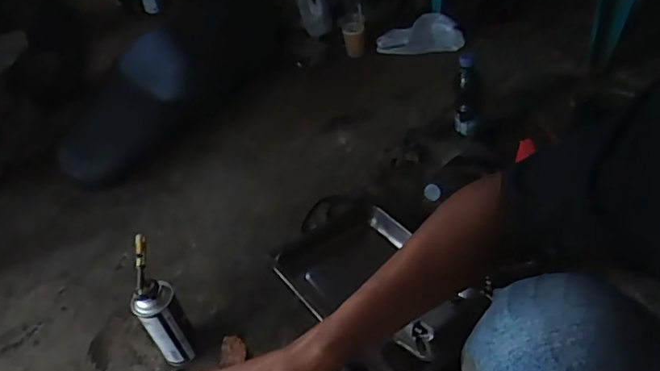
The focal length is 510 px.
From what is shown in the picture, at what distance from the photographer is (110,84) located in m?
1.342

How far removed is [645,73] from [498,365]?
1190mm

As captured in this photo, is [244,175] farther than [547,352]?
Yes

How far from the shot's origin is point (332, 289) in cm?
95.9

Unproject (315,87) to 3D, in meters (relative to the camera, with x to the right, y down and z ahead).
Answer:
(-0.039, -0.273, 1.413)

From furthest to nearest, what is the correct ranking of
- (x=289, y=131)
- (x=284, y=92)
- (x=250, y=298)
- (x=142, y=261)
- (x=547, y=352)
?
(x=284, y=92), (x=289, y=131), (x=250, y=298), (x=142, y=261), (x=547, y=352)

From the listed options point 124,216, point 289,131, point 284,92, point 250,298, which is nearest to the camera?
point 250,298

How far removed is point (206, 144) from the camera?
1320 mm

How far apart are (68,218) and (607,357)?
114.9 cm

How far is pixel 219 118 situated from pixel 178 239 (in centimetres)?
42.1

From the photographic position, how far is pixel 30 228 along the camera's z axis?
1138 millimetres

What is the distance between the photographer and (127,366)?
929 millimetres

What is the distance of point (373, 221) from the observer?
101.3 centimetres

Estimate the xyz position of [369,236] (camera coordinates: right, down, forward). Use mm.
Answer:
(78, 102, 1014)

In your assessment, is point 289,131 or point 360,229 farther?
point 289,131

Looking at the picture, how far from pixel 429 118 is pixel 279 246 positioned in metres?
0.538

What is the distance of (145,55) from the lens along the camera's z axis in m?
1.536

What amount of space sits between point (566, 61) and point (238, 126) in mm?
872

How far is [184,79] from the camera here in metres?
1.503

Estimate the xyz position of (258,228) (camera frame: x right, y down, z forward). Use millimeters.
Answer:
(-153, 93, 1090)

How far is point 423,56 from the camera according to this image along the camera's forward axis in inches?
57.36

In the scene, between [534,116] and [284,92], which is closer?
[534,116]

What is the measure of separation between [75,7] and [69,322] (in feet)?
3.200
